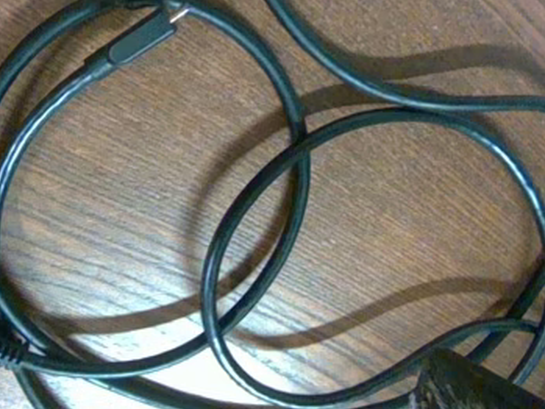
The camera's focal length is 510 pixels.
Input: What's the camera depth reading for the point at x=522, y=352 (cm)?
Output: 27.3 cm
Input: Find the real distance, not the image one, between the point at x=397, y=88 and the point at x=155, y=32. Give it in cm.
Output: 9.2 cm
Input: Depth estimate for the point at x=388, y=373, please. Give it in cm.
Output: 24.0 cm
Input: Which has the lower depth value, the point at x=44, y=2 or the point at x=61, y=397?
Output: The point at x=44, y=2
